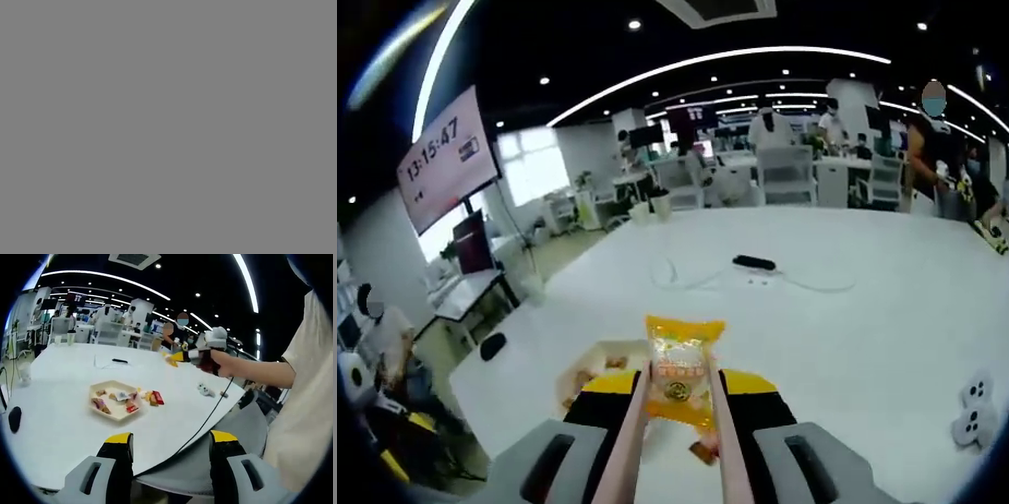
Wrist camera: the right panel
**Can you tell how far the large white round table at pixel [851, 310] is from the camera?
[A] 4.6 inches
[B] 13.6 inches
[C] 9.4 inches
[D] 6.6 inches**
[B]

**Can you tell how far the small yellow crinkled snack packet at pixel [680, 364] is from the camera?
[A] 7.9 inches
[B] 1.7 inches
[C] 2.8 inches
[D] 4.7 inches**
[D]

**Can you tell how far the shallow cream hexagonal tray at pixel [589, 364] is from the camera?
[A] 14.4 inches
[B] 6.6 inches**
[A]

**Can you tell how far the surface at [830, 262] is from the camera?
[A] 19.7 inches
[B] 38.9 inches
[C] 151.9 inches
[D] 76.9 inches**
[A]

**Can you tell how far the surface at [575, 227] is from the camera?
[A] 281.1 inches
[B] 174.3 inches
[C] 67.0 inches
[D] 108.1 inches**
[B]

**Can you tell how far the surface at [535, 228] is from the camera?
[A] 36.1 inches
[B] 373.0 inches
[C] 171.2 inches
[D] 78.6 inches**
[C]

